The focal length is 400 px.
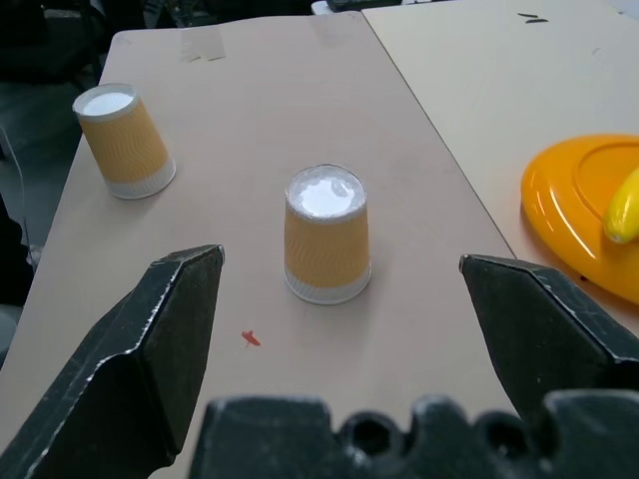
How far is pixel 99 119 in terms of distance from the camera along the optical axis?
0.318m

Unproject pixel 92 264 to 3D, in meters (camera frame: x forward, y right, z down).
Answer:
(0.327, -0.187, 0.021)

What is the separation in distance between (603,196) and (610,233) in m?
0.065

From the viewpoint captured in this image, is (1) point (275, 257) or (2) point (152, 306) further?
(1) point (275, 257)

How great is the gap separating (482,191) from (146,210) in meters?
0.319

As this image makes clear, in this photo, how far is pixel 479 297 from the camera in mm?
95

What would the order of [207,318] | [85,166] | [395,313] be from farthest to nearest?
1. [85,166]
2. [395,313]
3. [207,318]

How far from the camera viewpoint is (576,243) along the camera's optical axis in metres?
0.289

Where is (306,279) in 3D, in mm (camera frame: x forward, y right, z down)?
(281, -7, 29)

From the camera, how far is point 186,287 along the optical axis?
73 mm

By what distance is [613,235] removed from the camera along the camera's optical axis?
25.8 cm

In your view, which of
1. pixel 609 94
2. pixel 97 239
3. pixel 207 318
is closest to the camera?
pixel 207 318

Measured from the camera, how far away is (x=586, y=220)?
29.5cm

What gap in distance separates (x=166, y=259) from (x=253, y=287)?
0.238 metres

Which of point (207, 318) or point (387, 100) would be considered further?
point (387, 100)

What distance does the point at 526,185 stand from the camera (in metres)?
0.342

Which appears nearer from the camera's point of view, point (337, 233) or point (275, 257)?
point (337, 233)

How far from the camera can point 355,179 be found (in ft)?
0.869

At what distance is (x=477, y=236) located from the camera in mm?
341

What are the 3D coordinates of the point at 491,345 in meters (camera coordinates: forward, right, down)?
(0.089, 0.040, 0.024)

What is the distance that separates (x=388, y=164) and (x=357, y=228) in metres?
0.173

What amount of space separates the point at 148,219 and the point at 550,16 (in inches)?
27.47

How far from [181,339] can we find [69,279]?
305 mm
